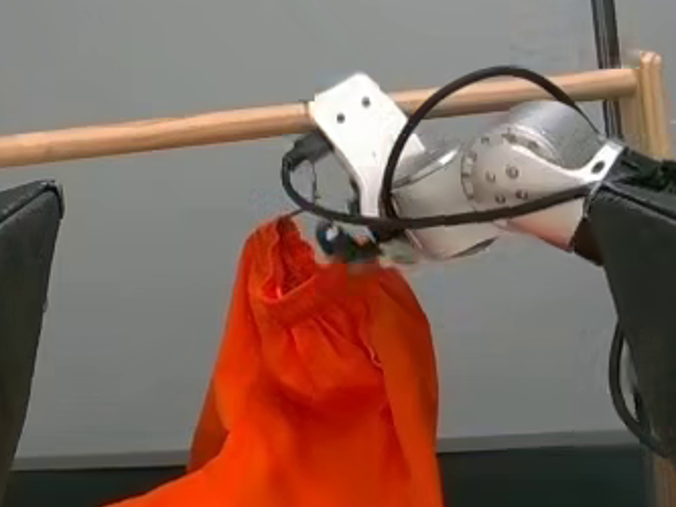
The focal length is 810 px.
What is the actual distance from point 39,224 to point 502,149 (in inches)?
13.96

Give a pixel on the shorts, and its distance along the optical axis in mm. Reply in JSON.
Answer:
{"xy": [311, 428], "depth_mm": 620}

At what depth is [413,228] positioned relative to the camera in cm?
46.6

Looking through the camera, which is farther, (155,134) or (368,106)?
(155,134)

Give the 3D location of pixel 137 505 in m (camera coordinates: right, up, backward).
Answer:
(-0.146, -0.183, -0.586)

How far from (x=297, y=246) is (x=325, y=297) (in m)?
0.076

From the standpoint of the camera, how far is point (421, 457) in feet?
1.832

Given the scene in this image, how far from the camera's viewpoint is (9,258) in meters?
0.081

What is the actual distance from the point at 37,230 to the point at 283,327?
22.07 inches

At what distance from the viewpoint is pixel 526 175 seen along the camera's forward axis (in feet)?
1.366

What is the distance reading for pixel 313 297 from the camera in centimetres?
62.4

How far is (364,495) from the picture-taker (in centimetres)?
57.8

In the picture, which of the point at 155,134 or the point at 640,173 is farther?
the point at 155,134

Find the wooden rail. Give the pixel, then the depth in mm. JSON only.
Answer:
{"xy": [106, 134], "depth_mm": 635}

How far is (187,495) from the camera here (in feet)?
1.947

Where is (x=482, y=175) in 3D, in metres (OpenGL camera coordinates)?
(0.075, 0.042, -0.433)

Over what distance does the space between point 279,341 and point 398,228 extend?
210mm

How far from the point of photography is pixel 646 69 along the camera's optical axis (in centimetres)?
57.3
